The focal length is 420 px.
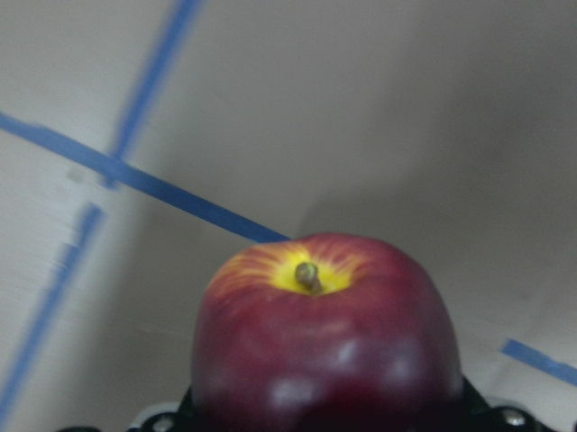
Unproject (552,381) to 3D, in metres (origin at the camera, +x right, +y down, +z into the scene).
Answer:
(0.141, 0.091, 0.226)

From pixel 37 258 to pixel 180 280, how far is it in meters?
0.067

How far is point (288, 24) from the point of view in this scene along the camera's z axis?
18.3 centimetres

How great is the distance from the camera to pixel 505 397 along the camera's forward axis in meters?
0.225

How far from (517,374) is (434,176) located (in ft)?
0.392

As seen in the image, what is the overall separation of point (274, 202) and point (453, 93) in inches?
3.85

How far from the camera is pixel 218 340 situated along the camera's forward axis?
0.153m

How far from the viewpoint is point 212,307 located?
0.556 feet

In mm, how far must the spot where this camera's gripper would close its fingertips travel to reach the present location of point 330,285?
32

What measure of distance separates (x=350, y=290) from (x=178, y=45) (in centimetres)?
12.8

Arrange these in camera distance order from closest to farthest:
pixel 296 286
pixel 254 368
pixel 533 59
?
pixel 254 368 → pixel 296 286 → pixel 533 59

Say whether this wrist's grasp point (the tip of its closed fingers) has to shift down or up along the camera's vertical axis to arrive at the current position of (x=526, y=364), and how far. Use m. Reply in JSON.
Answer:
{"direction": "down", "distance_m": 0.022}

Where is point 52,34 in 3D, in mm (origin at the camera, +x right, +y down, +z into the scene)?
(-102, -77, 177)

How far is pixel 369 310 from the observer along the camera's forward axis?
158mm

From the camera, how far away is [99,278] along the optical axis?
199mm

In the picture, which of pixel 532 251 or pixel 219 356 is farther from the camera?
pixel 532 251

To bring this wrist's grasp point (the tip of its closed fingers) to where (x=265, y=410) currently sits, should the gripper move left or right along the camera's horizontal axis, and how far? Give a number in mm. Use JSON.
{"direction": "left", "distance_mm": 21}

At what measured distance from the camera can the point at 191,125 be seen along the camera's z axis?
0.188 metres

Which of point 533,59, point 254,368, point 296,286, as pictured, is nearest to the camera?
point 254,368

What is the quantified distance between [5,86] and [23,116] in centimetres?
1.4

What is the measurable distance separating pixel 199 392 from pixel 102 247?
95 mm

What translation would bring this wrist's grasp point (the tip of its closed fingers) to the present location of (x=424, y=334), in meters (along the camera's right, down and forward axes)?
(0.041, -0.011, 0.007)

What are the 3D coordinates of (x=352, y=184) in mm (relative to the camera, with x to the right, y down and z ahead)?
(28, -15, 198)

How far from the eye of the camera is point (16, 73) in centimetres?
17.9

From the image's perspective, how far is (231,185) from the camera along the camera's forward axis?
194 millimetres

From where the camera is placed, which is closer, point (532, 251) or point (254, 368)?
point (254, 368)

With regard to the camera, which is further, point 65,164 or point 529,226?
point 529,226
